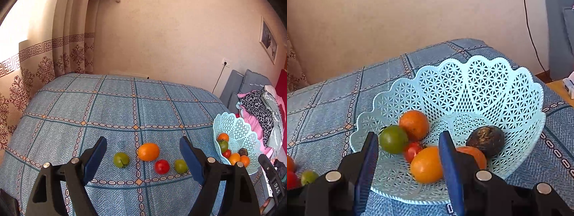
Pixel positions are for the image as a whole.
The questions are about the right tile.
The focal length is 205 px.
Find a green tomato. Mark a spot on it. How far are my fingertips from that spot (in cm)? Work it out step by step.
Where the fingertips would meet: at (410, 141), depth ≈ 12.9 cm
Green tomato: at (393, 138), depth ≈ 23.1 cm
Ahead = object depth − fingertip depth = 23.1 − 12.9 = 10.2 cm
Right of the fingertips ≈ -1.9 cm
Down from the fingertips ≈ 2.6 cm
Distance = √(ahead² + right² + down²) = √(10.2² + (-1.9)² + 2.6²) = 10.7 cm
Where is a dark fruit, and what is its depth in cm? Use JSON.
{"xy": [485, 140], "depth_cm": 19.0}
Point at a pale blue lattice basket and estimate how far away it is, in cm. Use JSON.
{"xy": [493, 81], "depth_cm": 26.1}
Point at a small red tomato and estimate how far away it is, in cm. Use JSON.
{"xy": [411, 150], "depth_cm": 22.4}
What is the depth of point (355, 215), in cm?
6.5
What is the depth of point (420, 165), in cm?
19.1
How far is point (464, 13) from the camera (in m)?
1.169
